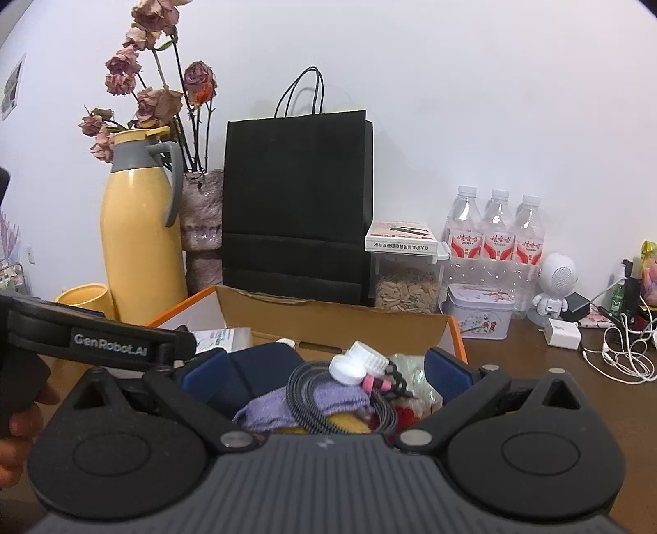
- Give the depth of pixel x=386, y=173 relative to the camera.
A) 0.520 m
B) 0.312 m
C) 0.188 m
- A)
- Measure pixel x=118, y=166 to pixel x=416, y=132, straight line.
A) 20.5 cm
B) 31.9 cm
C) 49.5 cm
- C)
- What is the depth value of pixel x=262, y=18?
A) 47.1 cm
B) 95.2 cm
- A)
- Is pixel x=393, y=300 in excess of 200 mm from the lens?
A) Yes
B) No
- A)
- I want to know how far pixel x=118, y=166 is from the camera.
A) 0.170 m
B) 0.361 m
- B)
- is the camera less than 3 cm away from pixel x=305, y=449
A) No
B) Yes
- A)
